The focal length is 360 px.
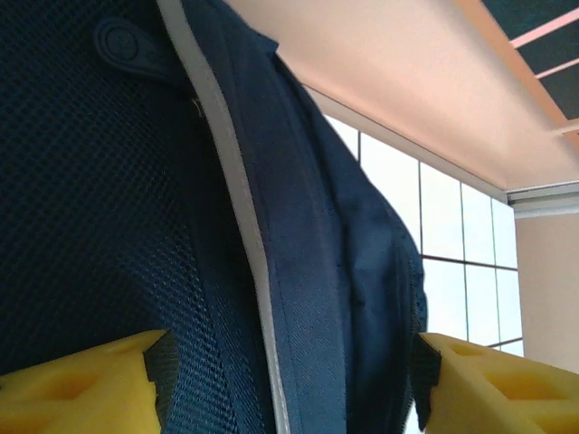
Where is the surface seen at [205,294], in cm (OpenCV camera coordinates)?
(-2.4, 2.2, 10.4)

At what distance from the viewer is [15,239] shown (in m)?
0.077

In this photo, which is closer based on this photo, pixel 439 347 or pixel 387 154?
pixel 439 347

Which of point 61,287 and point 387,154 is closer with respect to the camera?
point 61,287

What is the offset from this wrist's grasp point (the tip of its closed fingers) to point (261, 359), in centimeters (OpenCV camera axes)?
(-1.0, 1.1, 2.2)

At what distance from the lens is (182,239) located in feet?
0.333

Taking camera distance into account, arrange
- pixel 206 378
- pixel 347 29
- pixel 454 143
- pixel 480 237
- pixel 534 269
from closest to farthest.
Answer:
pixel 206 378 → pixel 347 29 → pixel 454 143 → pixel 480 237 → pixel 534 269

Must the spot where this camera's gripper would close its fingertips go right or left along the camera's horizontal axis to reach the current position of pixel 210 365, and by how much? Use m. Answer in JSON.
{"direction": "left", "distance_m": 0.024}

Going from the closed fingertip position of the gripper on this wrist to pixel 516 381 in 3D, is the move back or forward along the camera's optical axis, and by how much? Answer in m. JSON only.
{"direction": "back", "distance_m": 0.022}

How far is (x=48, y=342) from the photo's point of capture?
7.9 cm

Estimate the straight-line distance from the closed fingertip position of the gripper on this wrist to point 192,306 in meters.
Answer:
0.031

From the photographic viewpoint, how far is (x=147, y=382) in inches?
2.99

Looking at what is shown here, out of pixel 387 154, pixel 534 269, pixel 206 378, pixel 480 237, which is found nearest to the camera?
pixel 206 378

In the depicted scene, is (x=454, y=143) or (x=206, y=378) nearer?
(x=206, y=378)

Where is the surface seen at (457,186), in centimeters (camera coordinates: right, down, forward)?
(20.2, -3.9, 42.4)

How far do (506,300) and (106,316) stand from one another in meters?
0.543

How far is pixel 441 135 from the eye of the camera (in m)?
0.364

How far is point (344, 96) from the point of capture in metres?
0.282

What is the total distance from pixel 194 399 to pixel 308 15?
207 millimetres

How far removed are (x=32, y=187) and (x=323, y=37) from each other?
201 mm

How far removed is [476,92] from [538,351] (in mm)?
483

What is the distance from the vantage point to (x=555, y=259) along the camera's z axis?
0.571 meters

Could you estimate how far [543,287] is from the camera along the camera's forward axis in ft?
1.891

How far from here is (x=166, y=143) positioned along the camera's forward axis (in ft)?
0.334

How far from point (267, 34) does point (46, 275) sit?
0.196 metres

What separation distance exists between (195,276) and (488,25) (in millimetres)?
235

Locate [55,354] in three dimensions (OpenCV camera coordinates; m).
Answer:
(-0.052, 0.030, 0.079)
